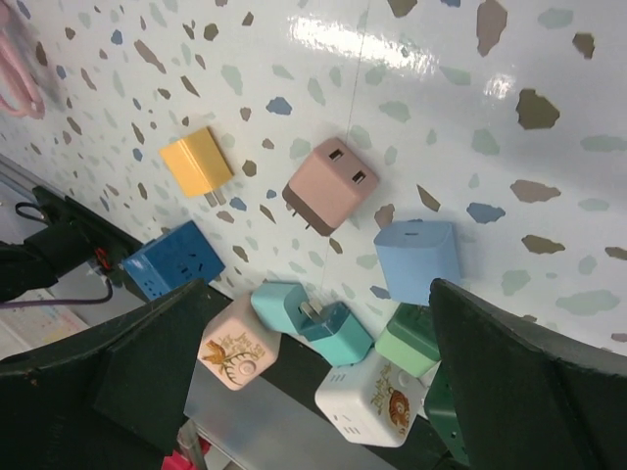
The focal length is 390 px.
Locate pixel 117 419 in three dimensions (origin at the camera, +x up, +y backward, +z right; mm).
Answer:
(-39, -84, -45)

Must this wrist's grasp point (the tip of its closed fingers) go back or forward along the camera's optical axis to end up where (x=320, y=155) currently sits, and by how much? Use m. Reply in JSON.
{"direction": "forward", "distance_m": 0.063}

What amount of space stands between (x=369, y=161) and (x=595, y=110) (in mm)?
109

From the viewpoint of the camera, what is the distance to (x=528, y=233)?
0.197 metres

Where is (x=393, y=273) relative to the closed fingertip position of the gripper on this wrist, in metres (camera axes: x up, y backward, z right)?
(-0.001, -0.077, 0.044)

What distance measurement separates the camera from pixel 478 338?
10.2 cm

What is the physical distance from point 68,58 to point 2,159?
1.132ft

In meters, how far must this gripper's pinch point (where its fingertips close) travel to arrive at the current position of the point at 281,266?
0.186

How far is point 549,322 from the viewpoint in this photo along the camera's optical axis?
219 mm

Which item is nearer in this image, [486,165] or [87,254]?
[486,165]

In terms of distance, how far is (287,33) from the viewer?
207mm

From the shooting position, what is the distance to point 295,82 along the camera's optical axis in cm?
22.2

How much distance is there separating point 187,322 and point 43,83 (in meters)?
0.387

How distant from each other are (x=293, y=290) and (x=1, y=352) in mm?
717

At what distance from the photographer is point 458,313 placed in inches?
4.60

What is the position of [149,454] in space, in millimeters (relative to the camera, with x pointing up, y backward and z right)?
(-56, -100, -45)

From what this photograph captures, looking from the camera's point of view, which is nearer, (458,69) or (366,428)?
(458,69)

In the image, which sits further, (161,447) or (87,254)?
(87,254)

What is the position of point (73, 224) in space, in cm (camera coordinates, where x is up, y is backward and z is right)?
(2.1, -49.5, -32.1)

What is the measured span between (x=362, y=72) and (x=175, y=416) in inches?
6.85

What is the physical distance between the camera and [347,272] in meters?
0.290

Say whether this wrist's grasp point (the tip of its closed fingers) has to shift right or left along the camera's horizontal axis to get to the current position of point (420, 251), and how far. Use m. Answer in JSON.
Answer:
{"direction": "right", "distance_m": 0.055}

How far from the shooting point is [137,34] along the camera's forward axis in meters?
0.269

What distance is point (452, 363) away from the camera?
0.402 ft

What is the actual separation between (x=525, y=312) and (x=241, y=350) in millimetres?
225

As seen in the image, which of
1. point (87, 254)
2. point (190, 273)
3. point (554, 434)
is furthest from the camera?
point (87, 254)

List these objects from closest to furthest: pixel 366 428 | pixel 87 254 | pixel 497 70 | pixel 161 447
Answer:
pixel 161 447 < pixel 497 70 < pixel 366 428 < pixel 87 254
